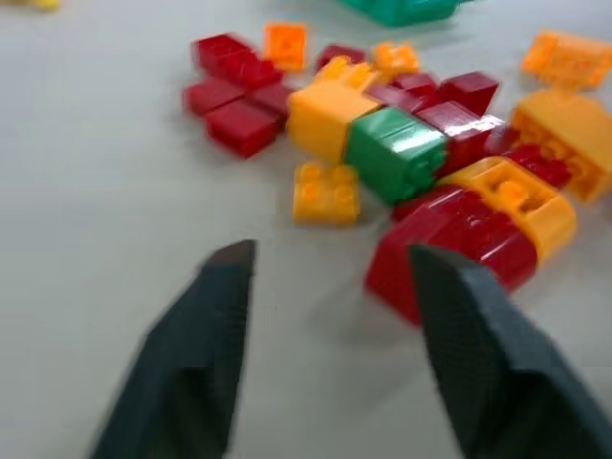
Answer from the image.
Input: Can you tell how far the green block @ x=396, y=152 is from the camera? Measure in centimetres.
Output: Around 17.1 cm.
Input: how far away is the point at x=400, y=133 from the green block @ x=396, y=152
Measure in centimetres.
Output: Around 1.5 cm.
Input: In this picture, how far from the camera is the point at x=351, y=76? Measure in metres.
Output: Around 0.218 m.
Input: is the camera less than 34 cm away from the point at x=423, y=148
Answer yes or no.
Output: Yes.
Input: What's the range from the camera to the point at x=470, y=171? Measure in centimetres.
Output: Around 18.4 cm.
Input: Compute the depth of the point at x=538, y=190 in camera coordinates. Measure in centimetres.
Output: Around 17.5 cm.
